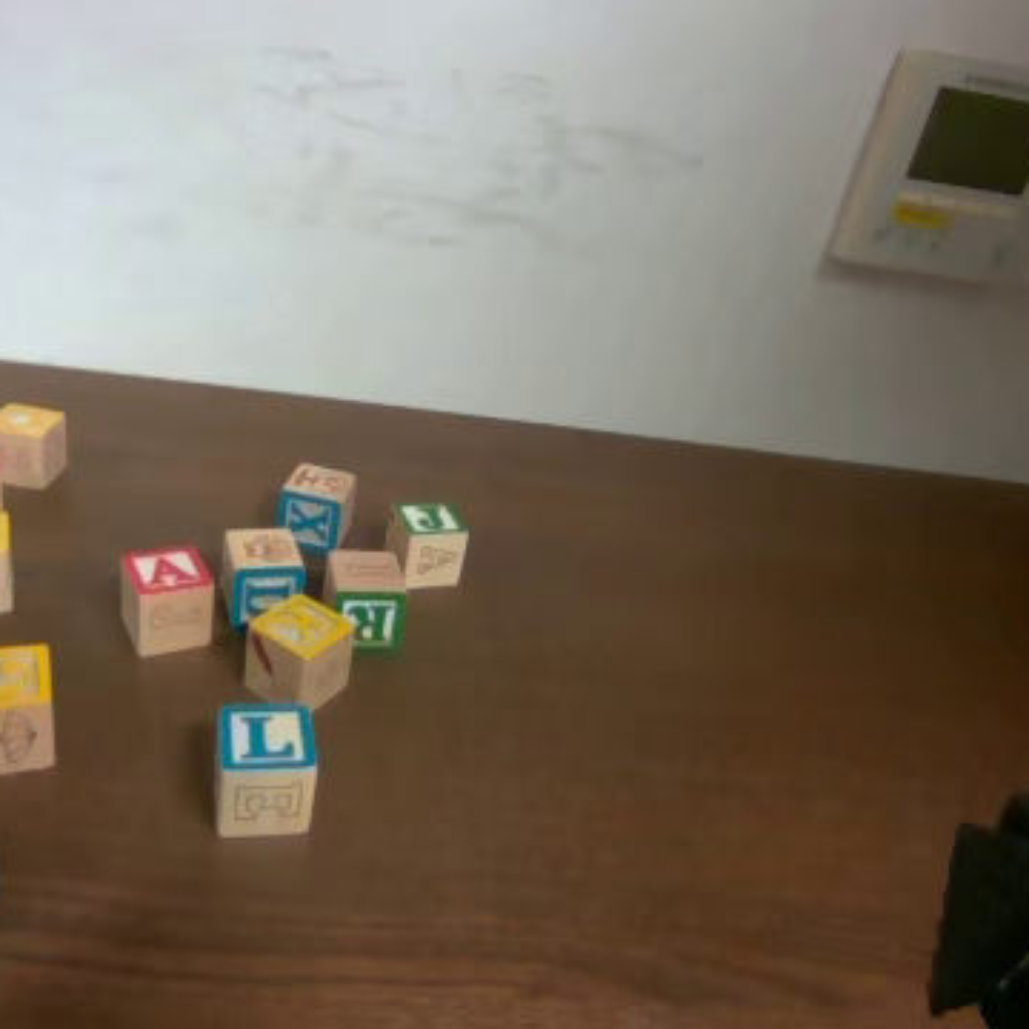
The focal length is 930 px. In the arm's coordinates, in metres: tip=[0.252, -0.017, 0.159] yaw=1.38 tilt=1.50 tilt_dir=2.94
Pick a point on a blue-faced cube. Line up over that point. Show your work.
Blue-faced cube: pixel (318, 490)
Where the gripper would land: below the picture
Gap right in the picture ~ -0.031 m
Gap up in the picture ~ 0.333 m
Picture right, in the arm's axes = (cos(yaw), sin(yaw)) = (cos(1.38), sin(1.38)) = (0.190, 0.982)
Picture up, in the arm's axes = (-sin(yaw), cos(yaw)) = (-0.982, 0.190)
Move = gap right * picture right + gap up * picture up = -0.031 * (0.190, 0.982) + 0.333 * (-0.982, 0.190) = (-0.333, 0.033) m
Goal = tip + move = (0.252, -0.017) + (-0.333, 0.033) = (-0.081, 0.016) m
Length of the move = sqrt((-0.333)**2 + 0.033**2) = 0.335 m
Lined up already (within 0.02 m)? 0.335 >= 0.02, so no
